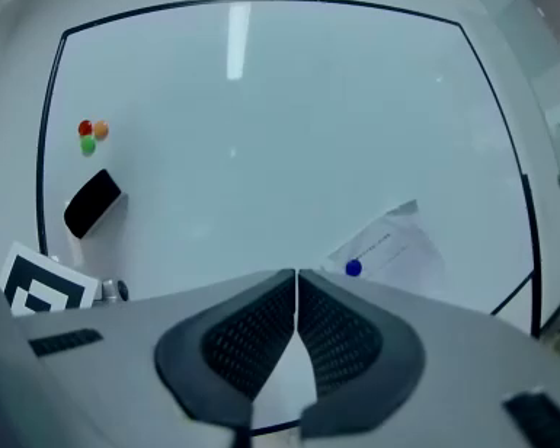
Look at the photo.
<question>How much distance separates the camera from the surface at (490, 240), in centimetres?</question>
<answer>Approx. 42.1 centimetres</answer>
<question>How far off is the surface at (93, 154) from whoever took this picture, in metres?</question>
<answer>Approx. 0.305 metres</answer>
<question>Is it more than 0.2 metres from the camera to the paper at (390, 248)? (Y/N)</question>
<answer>Y</answer>
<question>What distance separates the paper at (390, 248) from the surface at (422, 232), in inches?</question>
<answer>Approx. 3.2 inches</answer>
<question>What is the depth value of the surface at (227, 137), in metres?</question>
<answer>Approx. 0.334 metres</answer>
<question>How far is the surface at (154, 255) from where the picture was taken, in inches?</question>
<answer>Approx. 12.9 inches</answer>
